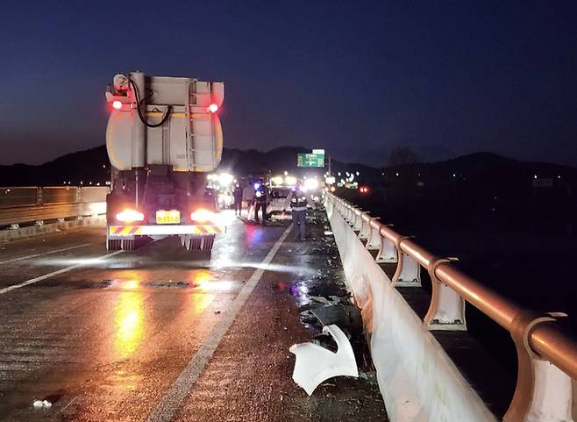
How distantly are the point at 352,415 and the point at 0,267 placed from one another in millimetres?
10713

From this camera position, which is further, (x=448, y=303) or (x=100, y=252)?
(x=100, y=252)

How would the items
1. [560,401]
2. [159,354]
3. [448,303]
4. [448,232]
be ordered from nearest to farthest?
[560,401] → [448,303] → [159,354] → [448,232]

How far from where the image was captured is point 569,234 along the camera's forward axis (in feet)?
99.8

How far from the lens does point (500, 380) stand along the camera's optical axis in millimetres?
3211

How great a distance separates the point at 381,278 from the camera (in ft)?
22.0

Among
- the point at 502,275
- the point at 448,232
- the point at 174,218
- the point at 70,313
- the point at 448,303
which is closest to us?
the point at 448,303

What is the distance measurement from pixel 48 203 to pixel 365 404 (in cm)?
2216

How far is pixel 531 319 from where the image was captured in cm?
255

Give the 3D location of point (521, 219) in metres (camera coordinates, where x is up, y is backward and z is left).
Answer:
(-0.60, -40.09, -15.87)

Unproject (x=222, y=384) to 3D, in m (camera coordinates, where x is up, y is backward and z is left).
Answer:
(-1.60, -5.42, 0.61)

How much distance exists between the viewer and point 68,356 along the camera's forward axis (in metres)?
6.28

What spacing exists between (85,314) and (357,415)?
4.94 meters

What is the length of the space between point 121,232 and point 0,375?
7753 mm

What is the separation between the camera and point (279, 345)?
6.75 m

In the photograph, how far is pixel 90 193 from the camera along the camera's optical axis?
1139 inches

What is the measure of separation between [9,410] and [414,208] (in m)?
51.8

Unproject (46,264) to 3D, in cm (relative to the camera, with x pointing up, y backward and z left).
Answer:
(-121, -1327, 545)

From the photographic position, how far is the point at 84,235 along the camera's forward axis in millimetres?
21219

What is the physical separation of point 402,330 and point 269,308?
13.2ft

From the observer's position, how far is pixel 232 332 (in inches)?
287

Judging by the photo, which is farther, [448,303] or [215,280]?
[215,280]

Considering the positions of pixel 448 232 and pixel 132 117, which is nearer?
pixel 132 117
